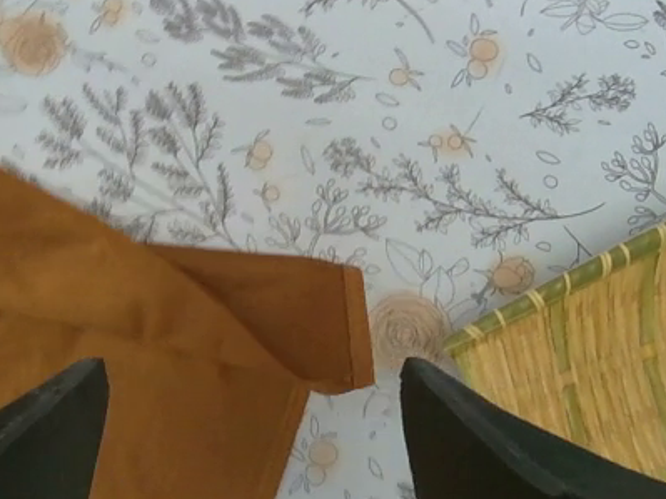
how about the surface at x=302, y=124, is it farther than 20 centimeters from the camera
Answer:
yes
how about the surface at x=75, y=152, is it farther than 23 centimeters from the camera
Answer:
yes
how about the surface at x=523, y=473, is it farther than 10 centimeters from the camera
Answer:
no
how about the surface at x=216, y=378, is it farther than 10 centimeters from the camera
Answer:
yes
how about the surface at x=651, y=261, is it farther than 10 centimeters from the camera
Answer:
yes
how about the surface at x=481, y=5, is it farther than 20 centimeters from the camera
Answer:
yes
